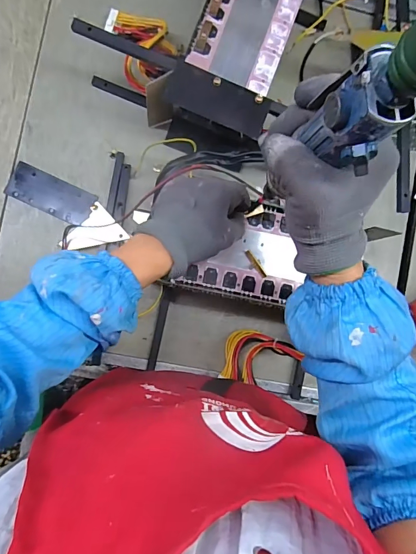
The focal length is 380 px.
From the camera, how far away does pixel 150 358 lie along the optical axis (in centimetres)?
55.0

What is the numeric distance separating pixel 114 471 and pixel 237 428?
8.5 centimetres

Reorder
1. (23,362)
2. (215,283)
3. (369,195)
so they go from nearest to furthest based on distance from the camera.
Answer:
(369,195) < (23,362) < (215,283)

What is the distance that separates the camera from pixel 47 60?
55.9 cm

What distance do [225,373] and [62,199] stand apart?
0.341 meters

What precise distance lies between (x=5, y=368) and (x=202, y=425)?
0.504ft

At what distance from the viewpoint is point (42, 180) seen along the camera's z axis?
1.808 feet

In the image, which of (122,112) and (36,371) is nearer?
(36,371)

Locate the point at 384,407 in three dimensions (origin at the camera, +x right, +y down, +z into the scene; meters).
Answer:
(0.131, 0.097, 0.286)

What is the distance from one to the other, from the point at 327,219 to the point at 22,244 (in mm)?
449

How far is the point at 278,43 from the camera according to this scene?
18.59 inches

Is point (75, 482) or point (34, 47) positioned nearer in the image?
point (75, 482)

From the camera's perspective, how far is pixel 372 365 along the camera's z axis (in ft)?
0.887

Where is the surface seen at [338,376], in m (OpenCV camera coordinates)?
(0.098, 0.075, 0.290)

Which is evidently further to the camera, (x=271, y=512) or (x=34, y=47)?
(x=34, y=47)

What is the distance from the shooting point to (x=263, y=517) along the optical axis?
0.632 feet

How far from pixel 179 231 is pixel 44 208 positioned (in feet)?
0.940

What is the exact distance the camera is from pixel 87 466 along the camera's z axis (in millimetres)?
205

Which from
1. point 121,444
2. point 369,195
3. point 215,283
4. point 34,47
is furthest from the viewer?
point 34,47

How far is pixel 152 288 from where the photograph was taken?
21.99 inches

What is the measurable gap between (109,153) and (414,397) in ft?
1.595

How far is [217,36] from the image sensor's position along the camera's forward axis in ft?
1.534

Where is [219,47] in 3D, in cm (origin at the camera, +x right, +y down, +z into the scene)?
(1.4, -28.0, 47.0)
